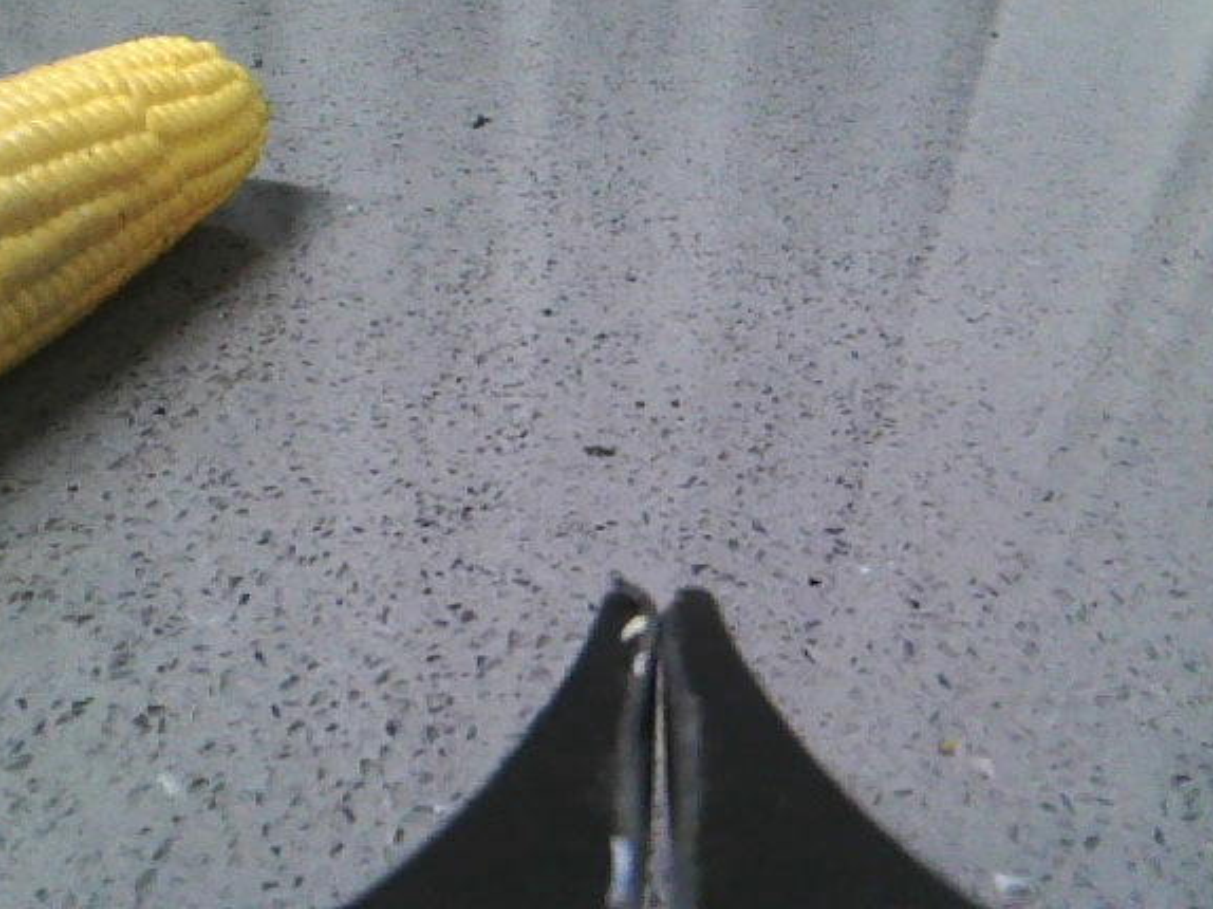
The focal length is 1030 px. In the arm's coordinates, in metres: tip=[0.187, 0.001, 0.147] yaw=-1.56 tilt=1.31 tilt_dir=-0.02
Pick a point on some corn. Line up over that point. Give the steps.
Corn: pixel (98, 180)
Where the gripper would land: (644, 855)
Error right in the picture: about -0.108 m
Error up in the picture: about 0.109 m
Picture right, in the arm's axes = (cos(yaw), sin(yaw)) = (cos(-1.56), sin(-1.56)) = (0.011, -1.000)
Picture up, in the arm's axes = (-sin(yaw), cos(yaw)) = (1.000, 0.011)
Move = error right * picture right + error up * picture up = -0.108 * (0.011, -1.000) + 0.109 * (1.000, 0.011) = (0.108, 0.109) m
New position = tip + move = (0.187, 0.001) + (0.108, 0.109) = (0.295, 0.110) m
Length of the move = sqrt(0.108^2 + 0.109^2) = 0.153 m
Lined up before moving (within 0.02 m)? 0.153 >= 0.02, so no
